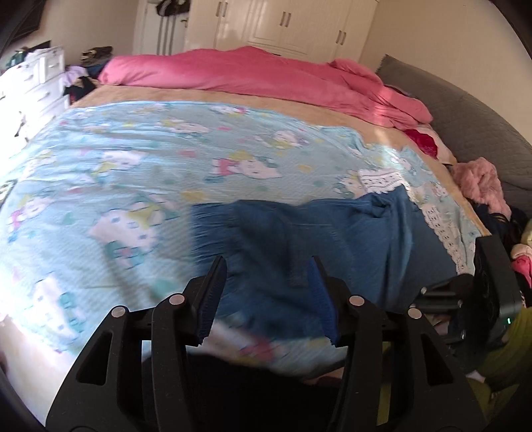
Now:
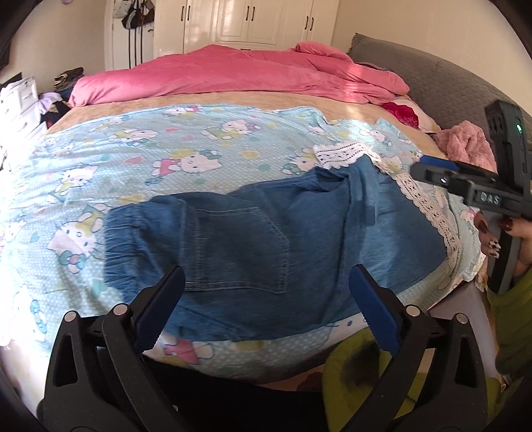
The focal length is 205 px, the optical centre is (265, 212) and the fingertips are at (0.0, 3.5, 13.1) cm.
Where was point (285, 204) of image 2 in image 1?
[346, 223]
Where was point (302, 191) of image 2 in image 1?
[358, 213]
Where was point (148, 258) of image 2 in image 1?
[249, 259]
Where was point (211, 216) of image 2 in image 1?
[296, 228]
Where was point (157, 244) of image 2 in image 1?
[256, 247]
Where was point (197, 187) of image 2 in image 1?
[260, 194]
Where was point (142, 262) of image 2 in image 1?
[242, 262]
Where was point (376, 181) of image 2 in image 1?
[410, 211]
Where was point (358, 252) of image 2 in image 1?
[400, 273]
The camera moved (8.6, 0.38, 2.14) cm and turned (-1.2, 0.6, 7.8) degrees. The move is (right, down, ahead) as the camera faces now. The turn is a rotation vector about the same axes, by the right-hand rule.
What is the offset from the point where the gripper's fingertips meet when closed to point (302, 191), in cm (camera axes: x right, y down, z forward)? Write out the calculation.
Same point in image 1: (358, 213)
Lens distortion: too large to triangulate
Depth ≈ 27.3 cm
Right of the camera = (x - centre x) · depth / focal length = (302 - 265) · 27.3 / 205 = 4.9 cm
Down from the camera = (y - centre y) · depth / focal length = (191 - 212) · 27.3 / 205 = -2.8 cm
Offset = (right, down, depth) - fingertips = (4.9, -2.8, 27.3) - (0.0, 3.5, 13.1) = (4.9, -6.3, 14.2) cm
Between the fingers? no
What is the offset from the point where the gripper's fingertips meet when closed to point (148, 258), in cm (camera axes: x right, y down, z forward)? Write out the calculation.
Same point in image 1: (249, 259)
Lens distortion: too large to triangulate
Depth ≈ 14.4 cm
Right of the camera ≈ -9.5 cm
Down from the camera ≈ 3.7 cm
Offset = (right, down, depth) - fingertips = (-9.5, 3.7, 14.4) - (0.0, 3.5, 13.1) = (-9.5, 0.2, 1.3) cm
Between the fingers? no
